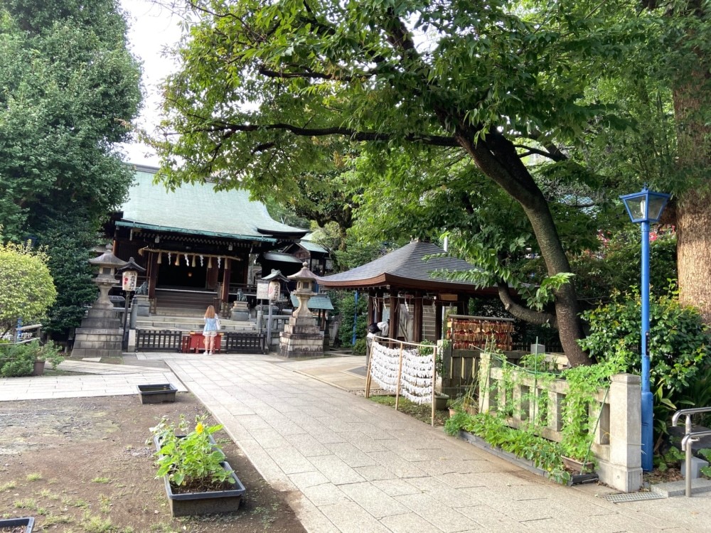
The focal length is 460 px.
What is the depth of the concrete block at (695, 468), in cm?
507.4
